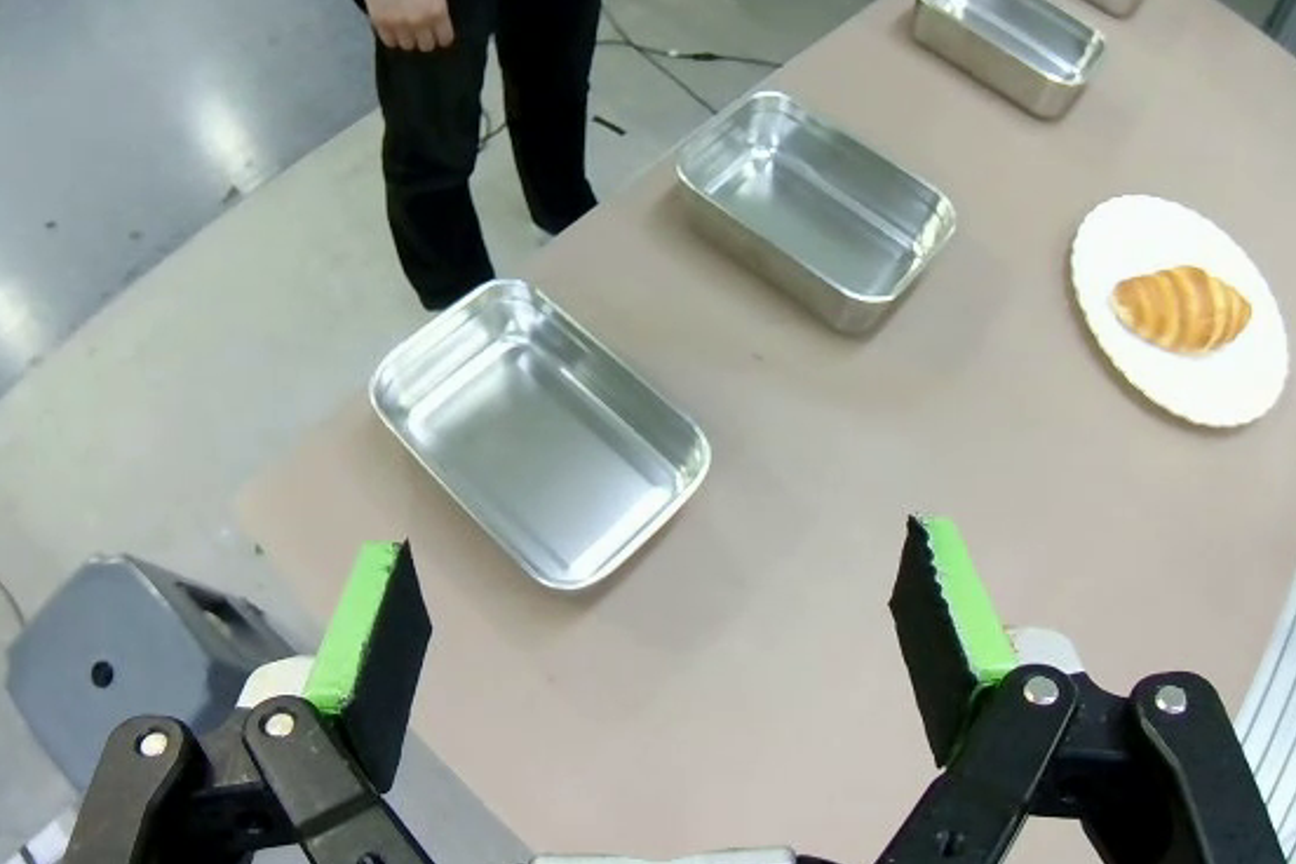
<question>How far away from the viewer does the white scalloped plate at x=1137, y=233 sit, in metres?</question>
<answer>Roughly 0.617 metres.</answer>
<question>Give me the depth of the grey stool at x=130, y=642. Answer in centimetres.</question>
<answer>86.1 centimetres.</answer>
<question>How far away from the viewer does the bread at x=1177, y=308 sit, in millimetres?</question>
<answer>It's about 543 millimetres away.</answer>
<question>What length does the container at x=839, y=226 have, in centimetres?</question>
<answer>I make the container at x=839, y=226 about 19.1 centimetres.</answer>
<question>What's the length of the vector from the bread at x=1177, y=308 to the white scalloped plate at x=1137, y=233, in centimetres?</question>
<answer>approx 10.0 centimetres</answer>
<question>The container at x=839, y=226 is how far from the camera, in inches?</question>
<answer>Close to 24.3 inches.</answer>
